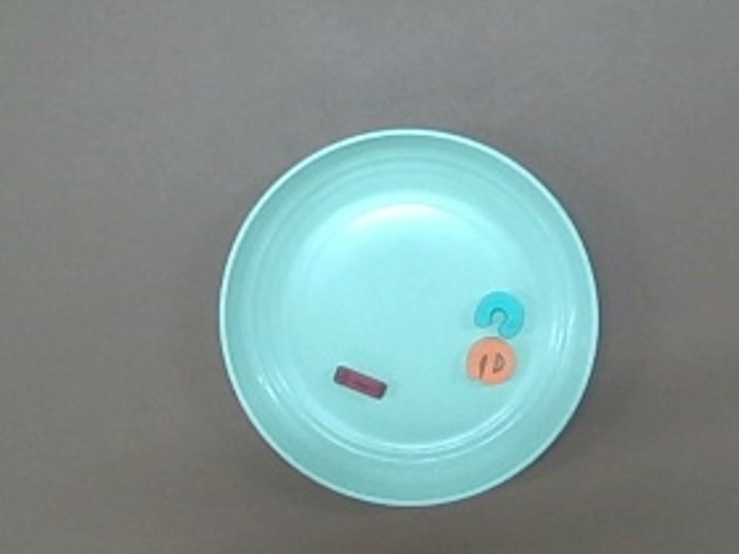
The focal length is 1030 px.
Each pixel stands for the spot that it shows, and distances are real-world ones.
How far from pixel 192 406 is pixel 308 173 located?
14.7cm

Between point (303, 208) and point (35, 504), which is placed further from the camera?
point (35, 504)

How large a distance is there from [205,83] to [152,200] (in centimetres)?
7.0

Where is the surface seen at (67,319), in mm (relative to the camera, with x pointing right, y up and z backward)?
(-167, -24, -574)

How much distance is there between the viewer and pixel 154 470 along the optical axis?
57.7 cm

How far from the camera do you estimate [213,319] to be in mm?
568

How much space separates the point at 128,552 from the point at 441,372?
20.5 centimetres

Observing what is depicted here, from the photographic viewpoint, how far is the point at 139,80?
561 mm

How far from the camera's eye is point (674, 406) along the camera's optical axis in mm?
554

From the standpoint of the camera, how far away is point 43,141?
0.567m

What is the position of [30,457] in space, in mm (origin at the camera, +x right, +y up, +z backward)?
(-191, -101, -581)

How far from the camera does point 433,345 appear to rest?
1.821 feet

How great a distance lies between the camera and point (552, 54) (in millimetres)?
544

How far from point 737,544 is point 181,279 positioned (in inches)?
13.33

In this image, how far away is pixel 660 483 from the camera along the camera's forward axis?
0.558m

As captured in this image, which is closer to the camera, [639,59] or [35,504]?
[639,59]

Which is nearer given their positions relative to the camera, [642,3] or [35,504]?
[642,3]

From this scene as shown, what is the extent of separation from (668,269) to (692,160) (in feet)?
0.195

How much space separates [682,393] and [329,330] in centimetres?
19.4

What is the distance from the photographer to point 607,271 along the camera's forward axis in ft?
1.809

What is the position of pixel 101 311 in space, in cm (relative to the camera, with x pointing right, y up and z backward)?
(-14.8, -1.9, -57.2)
